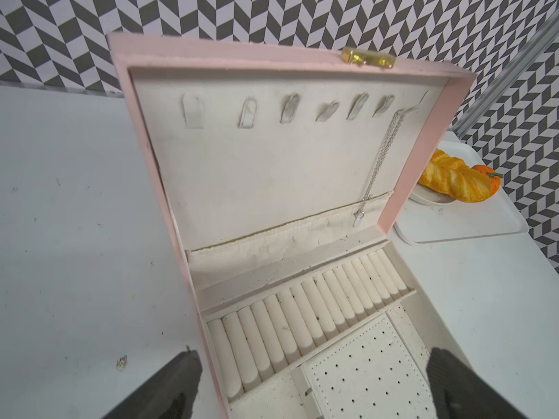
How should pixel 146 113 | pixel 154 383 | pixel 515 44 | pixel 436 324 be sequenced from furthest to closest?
1. pixel 515 44
2. pixel 436 324
3. pixel 146 113
4. pixel 154 383

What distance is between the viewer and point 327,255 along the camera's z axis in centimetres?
26.6

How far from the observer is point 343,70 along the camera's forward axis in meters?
0.132

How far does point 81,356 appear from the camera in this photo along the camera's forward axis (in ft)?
0.748

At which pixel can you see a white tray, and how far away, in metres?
[458, 221], 0.459 metres

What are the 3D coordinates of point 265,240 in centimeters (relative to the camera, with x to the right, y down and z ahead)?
(-1.2, 2.8, 21.8)

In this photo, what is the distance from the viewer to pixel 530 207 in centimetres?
54.0

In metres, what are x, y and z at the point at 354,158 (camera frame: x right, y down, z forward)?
(0.068, -0.042, 0.207)

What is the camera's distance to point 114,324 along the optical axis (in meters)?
0.247

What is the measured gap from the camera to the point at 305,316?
238mm

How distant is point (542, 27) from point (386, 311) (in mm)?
709

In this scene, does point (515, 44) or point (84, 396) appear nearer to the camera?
point (84, 396)

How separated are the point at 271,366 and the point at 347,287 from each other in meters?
0.113

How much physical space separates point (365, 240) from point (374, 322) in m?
0.091

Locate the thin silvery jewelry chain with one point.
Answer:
[384,153]

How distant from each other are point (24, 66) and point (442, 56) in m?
0.720

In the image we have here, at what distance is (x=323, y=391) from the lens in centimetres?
20.3

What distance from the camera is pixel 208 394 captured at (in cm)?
22.9

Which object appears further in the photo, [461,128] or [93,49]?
[461,128]
